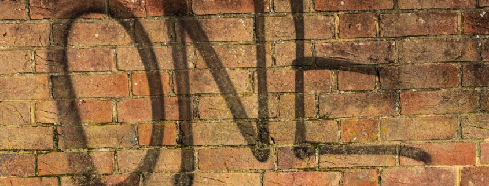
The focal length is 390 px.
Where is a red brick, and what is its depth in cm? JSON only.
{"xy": [419, 24], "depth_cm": 105.0}
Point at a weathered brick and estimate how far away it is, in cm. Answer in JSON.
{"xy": [419, 77], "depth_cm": 105.8}
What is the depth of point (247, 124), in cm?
107.3
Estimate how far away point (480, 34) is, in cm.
105.1
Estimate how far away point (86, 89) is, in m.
1.06
